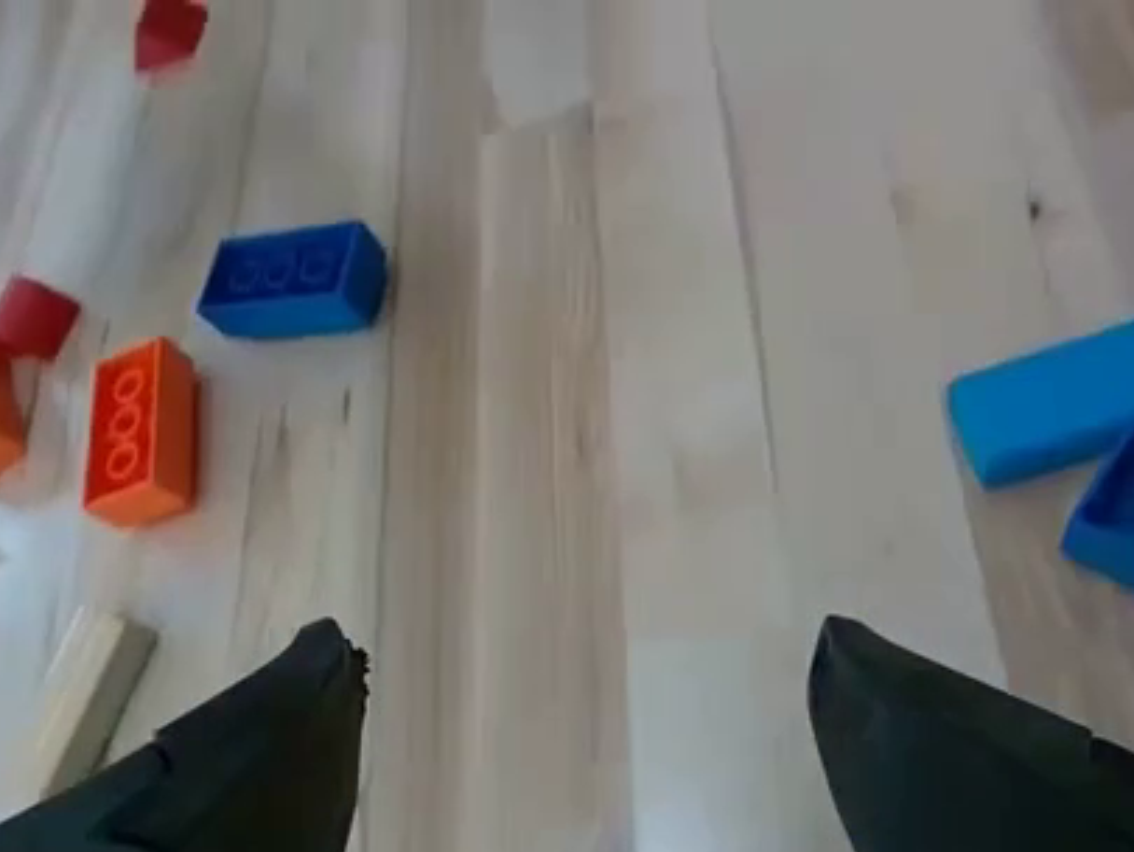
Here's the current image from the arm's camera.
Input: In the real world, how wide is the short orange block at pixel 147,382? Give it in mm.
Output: It measures about 39 mm.
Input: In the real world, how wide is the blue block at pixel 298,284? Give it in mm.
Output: It measures about 38 mm.
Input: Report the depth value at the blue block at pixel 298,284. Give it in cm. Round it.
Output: I'd say 32 cm.
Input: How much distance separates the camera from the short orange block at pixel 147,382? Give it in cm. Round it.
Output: 33 cm from the camera.
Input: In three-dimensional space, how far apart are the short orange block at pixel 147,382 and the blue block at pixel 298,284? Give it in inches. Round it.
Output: That's roughly 3 in.
